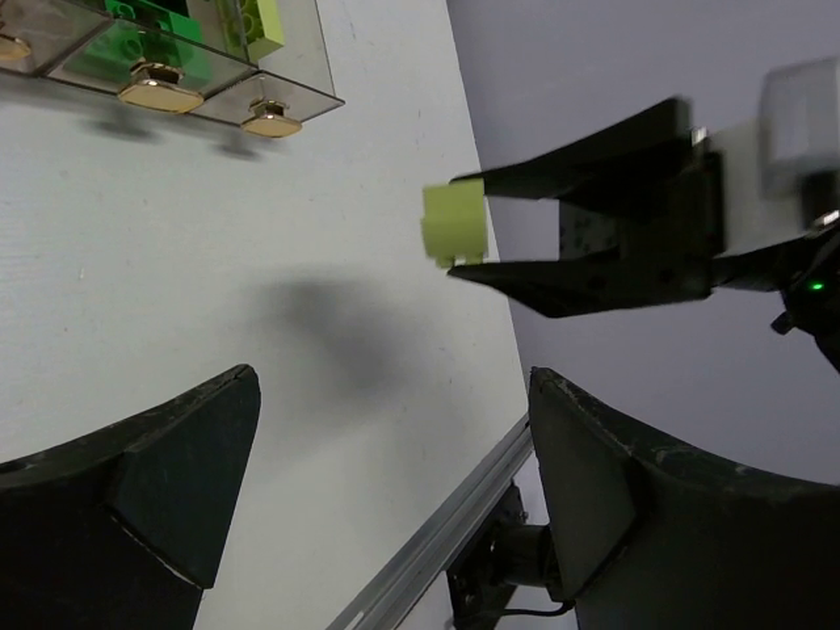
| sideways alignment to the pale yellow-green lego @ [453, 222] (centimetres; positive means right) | +2.7 |
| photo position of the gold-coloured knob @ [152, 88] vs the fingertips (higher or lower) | higher |
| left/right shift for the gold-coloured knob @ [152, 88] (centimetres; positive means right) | -12.0 |
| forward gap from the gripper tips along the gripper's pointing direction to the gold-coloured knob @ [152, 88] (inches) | 6.3 |
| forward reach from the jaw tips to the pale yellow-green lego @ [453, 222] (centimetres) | 12.7 |
